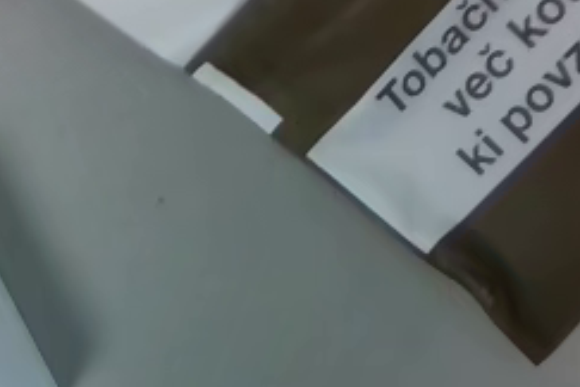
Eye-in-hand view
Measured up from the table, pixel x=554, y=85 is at 20 millimetres.
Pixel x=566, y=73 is 20 millimetres above the table.
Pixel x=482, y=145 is 19 millimetres above the table.
